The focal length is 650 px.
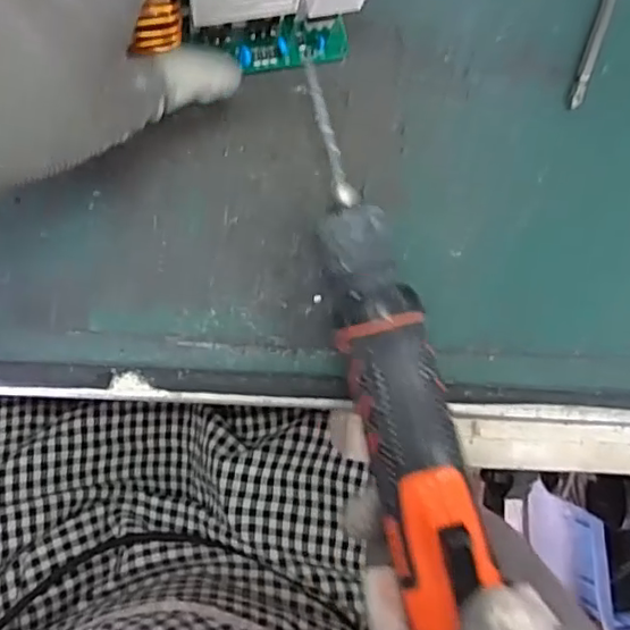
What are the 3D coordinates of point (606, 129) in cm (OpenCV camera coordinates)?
(14.9, -9.8, 34.0)

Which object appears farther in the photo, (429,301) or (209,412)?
(209,412)

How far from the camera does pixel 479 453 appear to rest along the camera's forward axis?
381mm

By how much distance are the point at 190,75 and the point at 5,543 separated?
0.36 meters

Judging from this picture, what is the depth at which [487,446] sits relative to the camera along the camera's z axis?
38.1 cm

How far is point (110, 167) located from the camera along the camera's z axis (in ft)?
1.00

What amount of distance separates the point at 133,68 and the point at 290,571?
0.35 m

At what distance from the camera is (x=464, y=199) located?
0.33 metres

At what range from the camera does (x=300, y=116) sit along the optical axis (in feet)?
1.04

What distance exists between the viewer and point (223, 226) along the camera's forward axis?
31.2 centimetres

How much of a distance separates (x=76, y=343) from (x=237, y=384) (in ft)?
0.25

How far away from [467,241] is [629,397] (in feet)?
0.36

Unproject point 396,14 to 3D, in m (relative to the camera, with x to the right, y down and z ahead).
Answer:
(0.042, -0.158, 0.328)

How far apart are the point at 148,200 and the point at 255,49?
9.3 cm

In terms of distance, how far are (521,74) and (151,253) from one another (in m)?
0.21

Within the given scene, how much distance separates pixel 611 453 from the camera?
1.292 feet

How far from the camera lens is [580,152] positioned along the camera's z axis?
1.108 feet

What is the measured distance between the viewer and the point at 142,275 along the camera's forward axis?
0.997 ft

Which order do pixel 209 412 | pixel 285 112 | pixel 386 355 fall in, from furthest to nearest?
1. pixel 209 412
2. pixel 285 112
3. pixel 386 355

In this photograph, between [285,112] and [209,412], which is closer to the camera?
[285,112]

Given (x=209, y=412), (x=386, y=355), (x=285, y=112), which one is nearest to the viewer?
(x=386, y=355)

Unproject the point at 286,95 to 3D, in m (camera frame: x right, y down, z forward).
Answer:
(-0.015, -0.112, 0.318)
